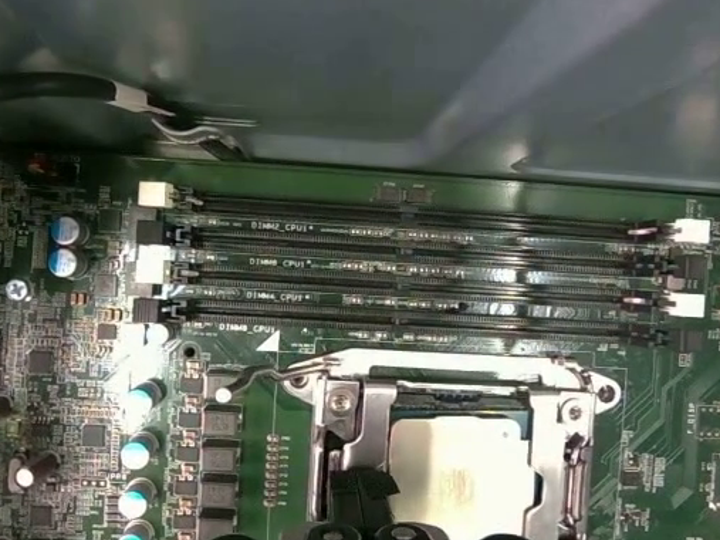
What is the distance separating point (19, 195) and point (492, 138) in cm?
13.1

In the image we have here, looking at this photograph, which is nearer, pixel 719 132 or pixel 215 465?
pixel 719 132

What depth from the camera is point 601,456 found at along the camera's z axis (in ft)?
0.583

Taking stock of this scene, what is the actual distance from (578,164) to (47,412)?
0.166 metres

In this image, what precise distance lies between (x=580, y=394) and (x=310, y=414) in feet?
0.263

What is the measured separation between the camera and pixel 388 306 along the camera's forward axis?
6.61 inches

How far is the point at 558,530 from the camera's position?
0.563ft

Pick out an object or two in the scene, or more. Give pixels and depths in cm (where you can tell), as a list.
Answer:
- thin wire locking lever (249, 380)
- cpu cover (438, 382): 16.9 cm

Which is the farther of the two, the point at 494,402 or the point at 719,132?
the point at 494,402

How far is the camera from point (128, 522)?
15.9 centimetres

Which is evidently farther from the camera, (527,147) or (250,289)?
(250,289)

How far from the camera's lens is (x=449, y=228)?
0.170 m

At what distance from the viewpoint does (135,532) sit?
0.504 ft

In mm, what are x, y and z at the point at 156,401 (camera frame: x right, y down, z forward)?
(-58, 38, 157)

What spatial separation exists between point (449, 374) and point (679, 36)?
0.368ft

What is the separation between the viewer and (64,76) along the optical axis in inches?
4.12

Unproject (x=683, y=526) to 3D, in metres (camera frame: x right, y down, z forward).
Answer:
(0.101, 0.080, 0.181)

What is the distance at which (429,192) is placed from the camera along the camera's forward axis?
0.169 m
